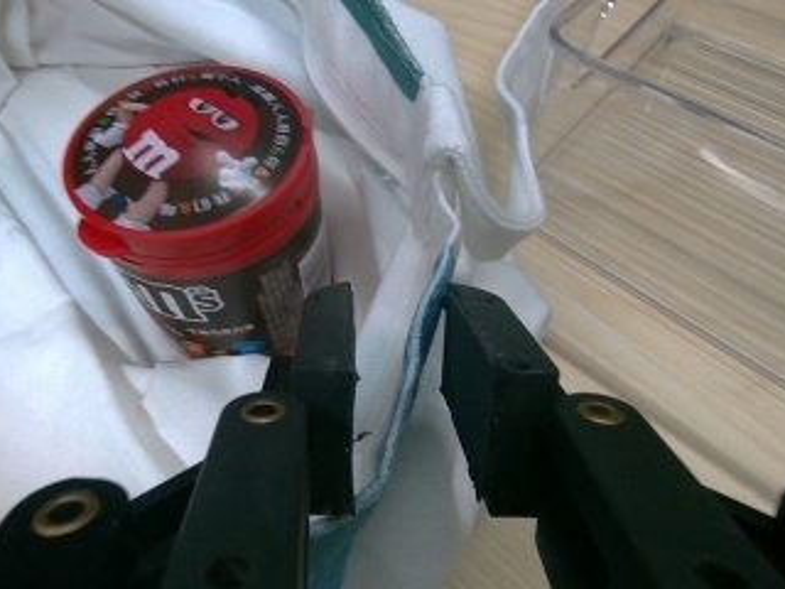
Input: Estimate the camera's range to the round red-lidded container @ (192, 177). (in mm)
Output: 128mm.
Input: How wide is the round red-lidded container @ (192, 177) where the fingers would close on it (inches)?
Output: 2.3in.
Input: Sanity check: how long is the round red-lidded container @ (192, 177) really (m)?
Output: 0.084m.
